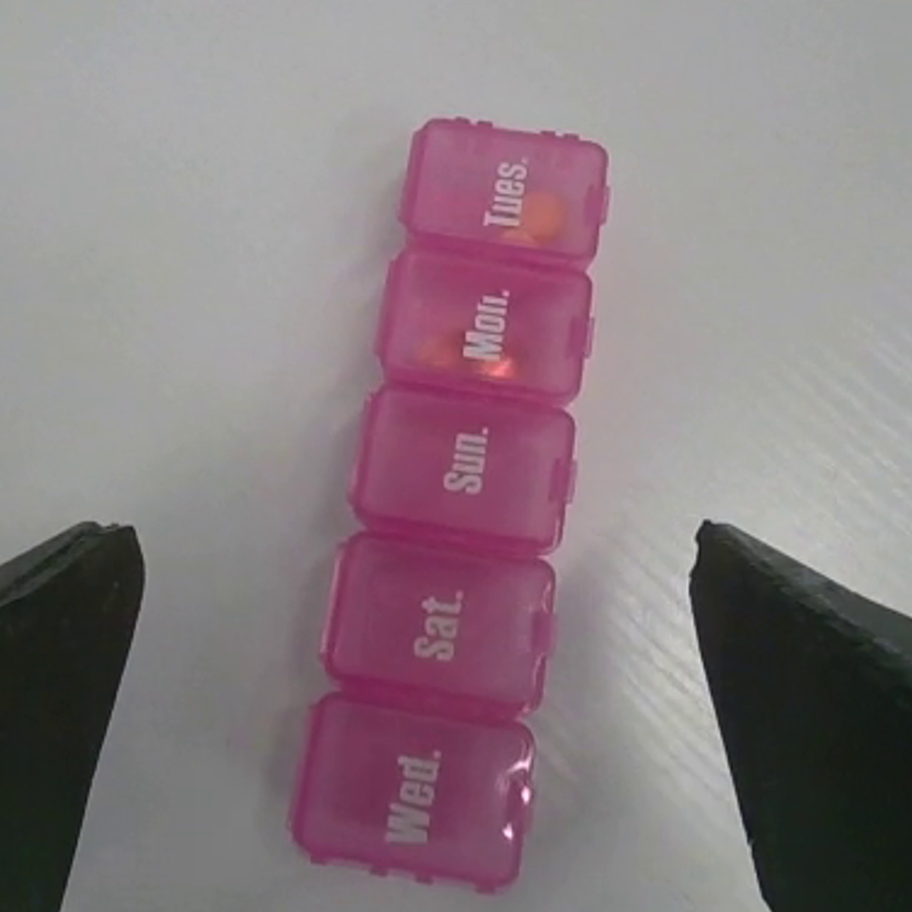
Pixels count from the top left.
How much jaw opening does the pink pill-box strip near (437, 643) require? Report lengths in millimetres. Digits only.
39
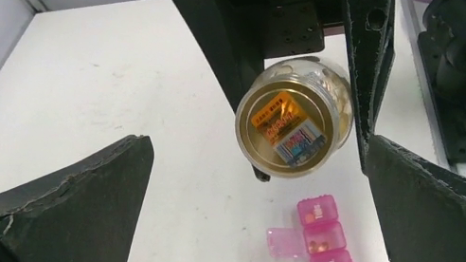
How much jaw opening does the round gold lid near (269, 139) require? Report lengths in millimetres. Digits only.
38
